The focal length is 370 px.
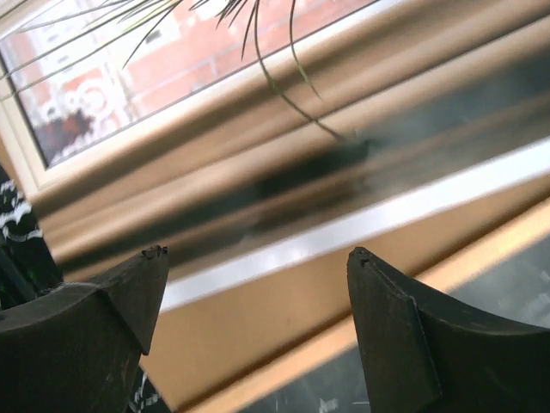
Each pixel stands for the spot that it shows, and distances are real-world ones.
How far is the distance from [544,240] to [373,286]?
173 millimetres

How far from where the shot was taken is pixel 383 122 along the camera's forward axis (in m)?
0.23

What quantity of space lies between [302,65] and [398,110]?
6.6 centimetres

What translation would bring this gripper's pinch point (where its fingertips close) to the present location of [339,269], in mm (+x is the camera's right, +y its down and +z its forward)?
(51, 22, 95)

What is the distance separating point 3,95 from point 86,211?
10.9 cm

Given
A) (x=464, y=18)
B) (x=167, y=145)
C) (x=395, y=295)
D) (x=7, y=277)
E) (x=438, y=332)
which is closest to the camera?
(x=438, y=332)

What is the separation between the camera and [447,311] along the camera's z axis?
80 mm

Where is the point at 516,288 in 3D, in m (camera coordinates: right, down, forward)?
(0.149, 0.051, 0.229)

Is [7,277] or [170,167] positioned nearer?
[170,167]

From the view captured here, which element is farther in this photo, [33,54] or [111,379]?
[33,54]

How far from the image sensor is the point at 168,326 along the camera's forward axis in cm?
27.3

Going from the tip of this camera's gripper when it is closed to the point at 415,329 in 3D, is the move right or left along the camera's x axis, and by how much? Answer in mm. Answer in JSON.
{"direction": "right", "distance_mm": 39}

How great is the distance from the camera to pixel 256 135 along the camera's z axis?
0.804ft

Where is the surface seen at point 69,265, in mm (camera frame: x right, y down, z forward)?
(-158, 45, 283)

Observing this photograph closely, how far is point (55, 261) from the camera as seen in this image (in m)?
0.28

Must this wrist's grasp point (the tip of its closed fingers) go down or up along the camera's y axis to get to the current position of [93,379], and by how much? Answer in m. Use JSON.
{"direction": "down", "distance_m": 0.022}

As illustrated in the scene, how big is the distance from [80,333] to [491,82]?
0.24m

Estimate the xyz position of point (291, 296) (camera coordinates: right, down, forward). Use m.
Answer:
(0.011, 0.061, 0.252)

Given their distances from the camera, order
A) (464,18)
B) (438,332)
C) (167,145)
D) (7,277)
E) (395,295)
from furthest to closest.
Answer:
(7,277) > (167,145) > (464,18) > (395,295) > (438,332)

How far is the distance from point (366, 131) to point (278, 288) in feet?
0.39

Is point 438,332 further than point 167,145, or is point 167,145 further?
point 167,145

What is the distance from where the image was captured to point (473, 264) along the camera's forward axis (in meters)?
0.22

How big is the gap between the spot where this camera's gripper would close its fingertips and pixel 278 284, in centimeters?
11.0

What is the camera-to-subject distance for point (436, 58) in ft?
0.72

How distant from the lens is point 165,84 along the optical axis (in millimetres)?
253

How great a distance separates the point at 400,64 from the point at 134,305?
19.9cm

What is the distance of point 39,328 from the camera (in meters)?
0.07
